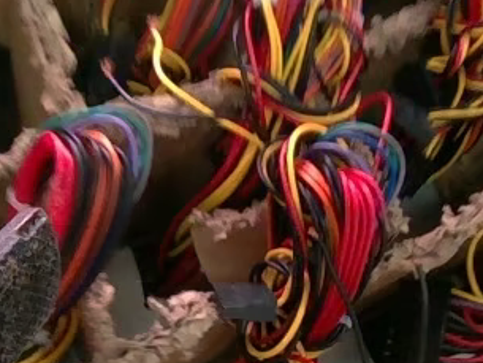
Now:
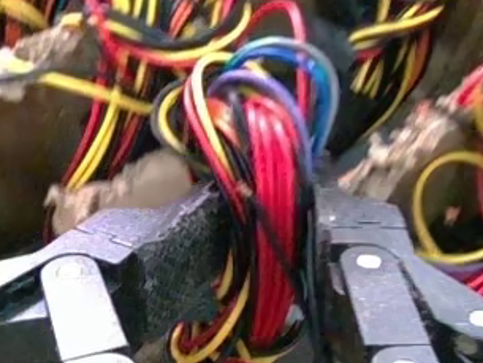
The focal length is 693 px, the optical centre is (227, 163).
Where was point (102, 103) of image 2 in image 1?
[243, 144]
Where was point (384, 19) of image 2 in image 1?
[456, 105]
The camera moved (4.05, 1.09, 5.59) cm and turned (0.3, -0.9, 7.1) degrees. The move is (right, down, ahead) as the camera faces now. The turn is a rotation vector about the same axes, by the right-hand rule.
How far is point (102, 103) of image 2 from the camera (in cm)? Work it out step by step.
In image 1: (243, 144)
Lens distortion: small
Corrected for the turn = (243, 144) rotated by (-0.3, 0.9, -7.1) degrees = (252, 145)
Disparity in x = 252 - 102 = 150 px
Pixels from centre = 252 - 227 = 25 px
Depth = (focal length * move right - pixels from centre * move ahead) / disparity = (693 * 4.05 - 25 * 5.59) / 150 = (2806.65 - 139.75) / 150 = 2666.9 / 150 = 17.8 cm
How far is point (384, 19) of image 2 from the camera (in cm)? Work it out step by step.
In image 1: (456, 105)
Lens distortion: small
Corrected for the turn = (456, 105) rotated by (-0.3, 0.9, -7.1) degrees = (459, 80)
Disparity in x = 459 - 384 = 75 px
Pixels from centre = 459 - 227 = 232 px
Depth = (focal length * move right - pixels from centre * move ahead) / disparity = (693 * 4.05 - 232 * 5.59) / 75 = (2806.65 - 1296.88) / 75 = 1509.77 / 75 = 20.1 cm
